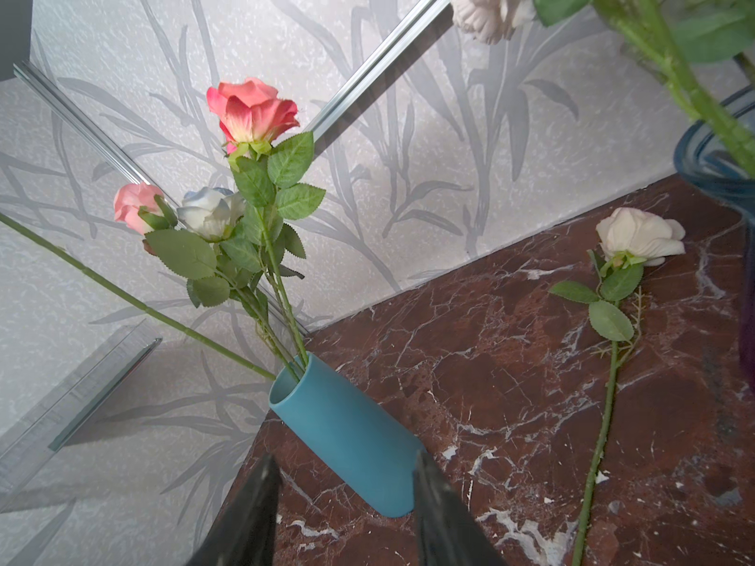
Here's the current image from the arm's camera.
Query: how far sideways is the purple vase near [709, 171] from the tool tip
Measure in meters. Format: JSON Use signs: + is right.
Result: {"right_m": 0.199}
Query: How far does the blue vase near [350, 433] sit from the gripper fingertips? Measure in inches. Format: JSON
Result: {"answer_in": 10.9}
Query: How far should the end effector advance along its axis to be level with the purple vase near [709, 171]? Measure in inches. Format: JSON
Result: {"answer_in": 4.5}
